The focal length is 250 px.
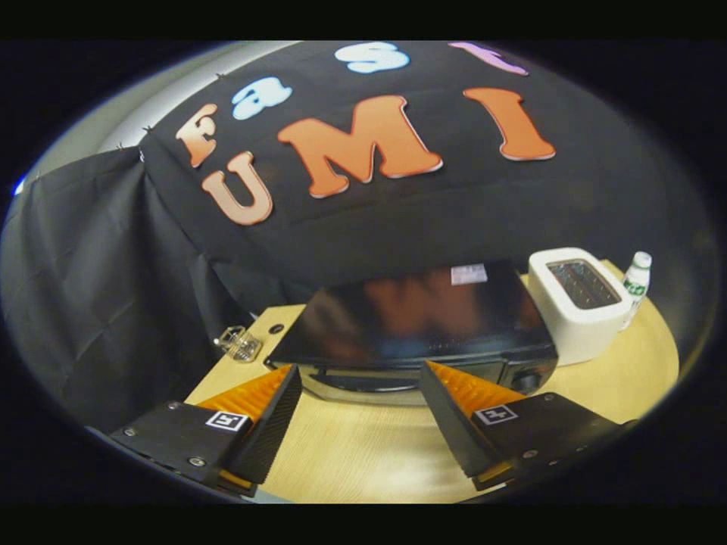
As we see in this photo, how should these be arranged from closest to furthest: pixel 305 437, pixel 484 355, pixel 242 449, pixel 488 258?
pixel 242 449 → pixel 484 355 → pixel 305 437 → pixel 488 258

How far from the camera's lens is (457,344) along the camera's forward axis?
0.259 meters

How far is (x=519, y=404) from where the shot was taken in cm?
7.2

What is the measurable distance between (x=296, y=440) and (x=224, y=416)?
1.412ft

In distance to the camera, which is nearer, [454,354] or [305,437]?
[454,354]

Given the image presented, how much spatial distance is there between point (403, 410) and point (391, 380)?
0.499 ft

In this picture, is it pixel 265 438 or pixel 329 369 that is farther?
pixel 329 369

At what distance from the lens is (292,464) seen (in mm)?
302

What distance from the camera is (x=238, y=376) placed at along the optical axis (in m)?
0.620

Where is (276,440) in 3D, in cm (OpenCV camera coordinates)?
(-4.0, 8.8, 8.4)

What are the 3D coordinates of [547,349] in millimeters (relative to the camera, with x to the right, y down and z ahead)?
(194, 90, 197)

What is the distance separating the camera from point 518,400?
8.4 cm

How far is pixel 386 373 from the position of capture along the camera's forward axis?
0.271m

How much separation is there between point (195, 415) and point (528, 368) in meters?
0.280

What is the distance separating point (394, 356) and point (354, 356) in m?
0.055

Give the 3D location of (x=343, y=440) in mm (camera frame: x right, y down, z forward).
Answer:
(-33, 336, 336)

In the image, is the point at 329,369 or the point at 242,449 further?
the point at 329,369

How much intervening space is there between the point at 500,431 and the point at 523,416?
1.4cm

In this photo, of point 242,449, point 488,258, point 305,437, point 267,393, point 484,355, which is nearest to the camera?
point 242,449

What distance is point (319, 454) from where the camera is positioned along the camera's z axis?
0.317 metres

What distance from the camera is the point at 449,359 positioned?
0.802 ft

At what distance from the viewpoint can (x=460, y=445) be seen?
0.234ft
